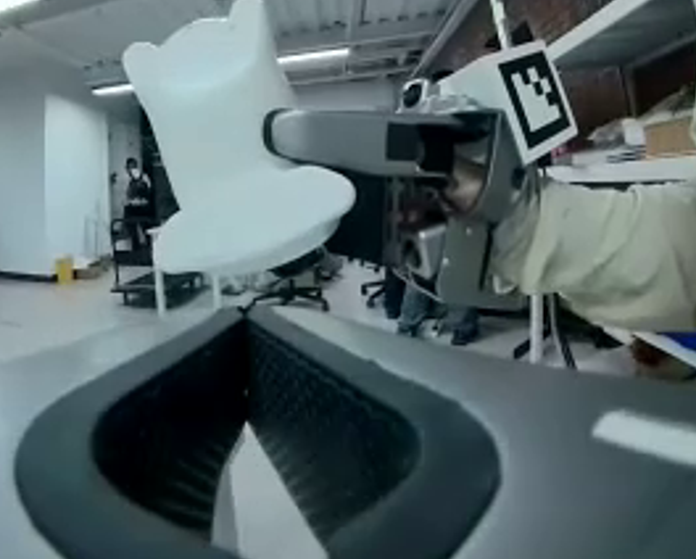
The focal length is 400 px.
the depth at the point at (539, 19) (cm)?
223.1cm
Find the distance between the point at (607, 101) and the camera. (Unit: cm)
189.4cm
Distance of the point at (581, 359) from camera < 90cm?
no
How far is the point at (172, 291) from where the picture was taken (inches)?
146.8in
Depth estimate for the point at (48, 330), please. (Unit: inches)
105.2in
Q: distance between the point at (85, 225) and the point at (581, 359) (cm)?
522.8cm
